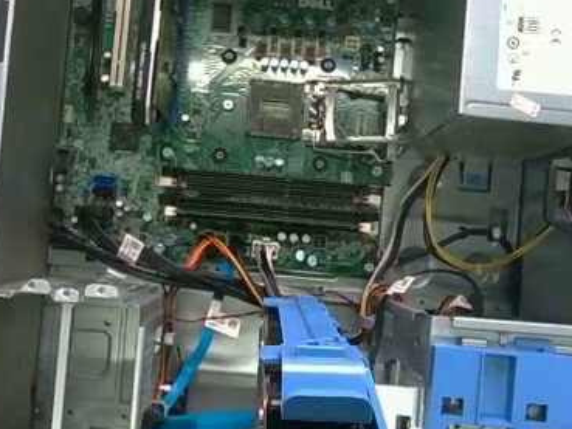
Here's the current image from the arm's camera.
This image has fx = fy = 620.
Has point (506, 109) got more than 20 cm of space between it and the camera? yes
How far does point (332, 428) lie from the point of view of this shot? Report lengths in centimeters. Use a full sentence. From the lens, point (332, 428) is about 12.1 cm away.
How far from the camera would you say point (286, 124) is? Report lengths in centimeters. Use a full sentence. Looking through the camera, point (286, 124) is about 45.9 cm away.
Please tell me the depth of point (571, 68) as seen from the camera. Report lengths in centimeters. Use a full sentence. Point (571, 68) sits 32.7 cm from the camera.
How far away from the viewer does point (28, 99) sit? Report lengths in centimeters. Use a full sentence. The camera is separated from point (28, 99) by 36.4 cm.
Give me the depth of point (172, 158). Report lengths in centimeters. Use a full sentence. The estimated depth of point (172, 158) from the camera is 45.6 cm.
Work out how far point (110, 5) is from the camera's viewpoint. Report lengths in centimeters. Use a full sentence. From the viewpoint of this photo, point (110, 5) is 45.8 cm away.
